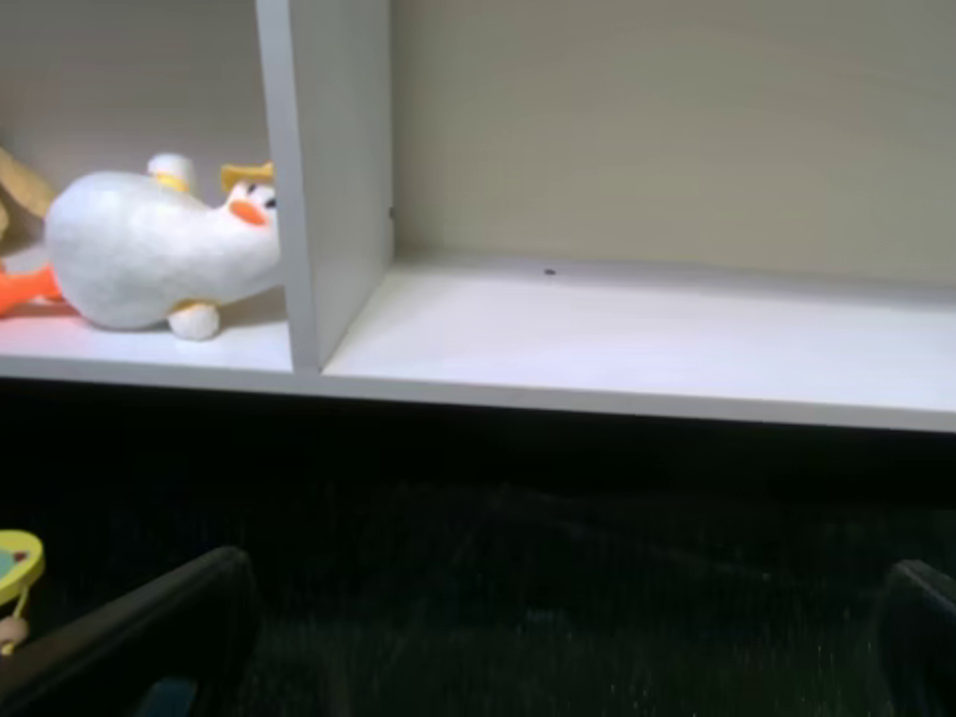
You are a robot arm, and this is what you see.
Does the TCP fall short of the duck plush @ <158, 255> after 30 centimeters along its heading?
Nope.
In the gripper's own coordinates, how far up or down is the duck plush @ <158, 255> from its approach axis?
2.5 centimeters down.
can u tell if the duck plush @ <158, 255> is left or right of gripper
left
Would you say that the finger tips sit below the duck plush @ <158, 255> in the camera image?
Yep.
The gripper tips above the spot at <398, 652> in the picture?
Yep.
